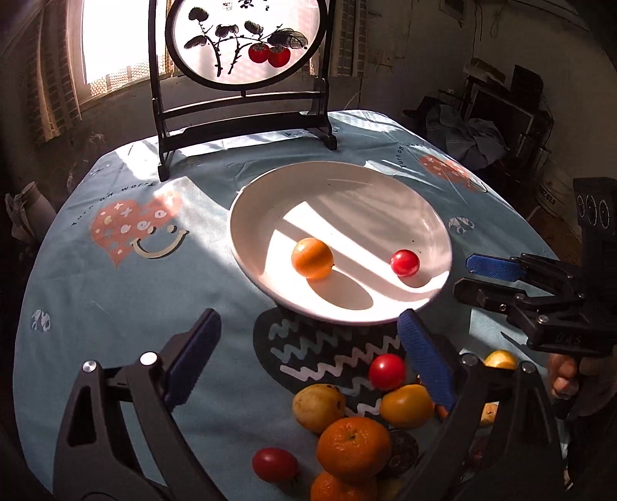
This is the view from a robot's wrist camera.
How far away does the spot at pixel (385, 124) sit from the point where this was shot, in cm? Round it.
60 cm

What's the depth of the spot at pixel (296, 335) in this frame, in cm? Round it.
20 cm

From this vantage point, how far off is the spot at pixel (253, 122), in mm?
438 mm

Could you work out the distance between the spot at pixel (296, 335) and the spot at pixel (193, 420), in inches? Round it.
5 in

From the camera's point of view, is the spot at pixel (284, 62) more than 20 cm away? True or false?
True

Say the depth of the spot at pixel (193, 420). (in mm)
134 mm

